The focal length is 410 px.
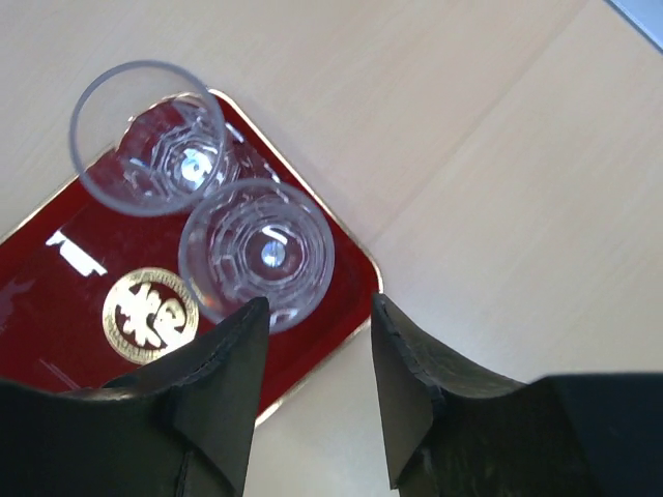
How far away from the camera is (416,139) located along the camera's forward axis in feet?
0.79

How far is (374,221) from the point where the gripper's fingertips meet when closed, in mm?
104

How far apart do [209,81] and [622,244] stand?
265 millimetres

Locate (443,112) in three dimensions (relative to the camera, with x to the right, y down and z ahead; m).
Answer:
(0.065, -0.083, 0.242)

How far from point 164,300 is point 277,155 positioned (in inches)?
4.17

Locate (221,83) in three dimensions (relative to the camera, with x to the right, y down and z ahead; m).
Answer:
(-0.066, -0.099, 0.239)

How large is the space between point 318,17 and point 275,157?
0.09 meters

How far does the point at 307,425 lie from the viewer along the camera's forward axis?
242mm

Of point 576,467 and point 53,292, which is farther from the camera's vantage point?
point 53,292

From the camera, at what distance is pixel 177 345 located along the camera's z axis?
0.24 m

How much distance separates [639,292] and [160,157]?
294 millimetres

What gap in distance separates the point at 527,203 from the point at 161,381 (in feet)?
0.76

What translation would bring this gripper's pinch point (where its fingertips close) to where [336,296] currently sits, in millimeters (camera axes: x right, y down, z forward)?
(7, 7, 87)

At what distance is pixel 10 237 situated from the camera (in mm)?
219

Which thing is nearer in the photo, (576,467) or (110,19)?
(576,467)

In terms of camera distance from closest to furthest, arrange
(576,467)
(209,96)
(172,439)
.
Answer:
(576,467)
(172,439)
(209,96)

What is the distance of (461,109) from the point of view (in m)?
0.24

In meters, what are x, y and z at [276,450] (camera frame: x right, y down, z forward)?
(-0.034, 0.118, 0.242)

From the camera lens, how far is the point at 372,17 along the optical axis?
0.789ft

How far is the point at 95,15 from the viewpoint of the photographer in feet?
0.78

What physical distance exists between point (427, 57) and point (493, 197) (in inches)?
3.62

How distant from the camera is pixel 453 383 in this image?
0.07 m

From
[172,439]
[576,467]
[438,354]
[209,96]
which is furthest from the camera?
[209,96]

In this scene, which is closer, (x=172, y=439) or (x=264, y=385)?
(x=172, y=439)

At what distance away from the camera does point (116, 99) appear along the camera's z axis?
9.33 inches

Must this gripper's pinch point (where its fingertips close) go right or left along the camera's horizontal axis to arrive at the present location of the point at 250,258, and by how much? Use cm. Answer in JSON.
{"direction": "left", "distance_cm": 3.9}

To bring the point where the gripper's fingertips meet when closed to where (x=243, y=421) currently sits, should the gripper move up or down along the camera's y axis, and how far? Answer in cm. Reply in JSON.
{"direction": "down", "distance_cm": 2.6}
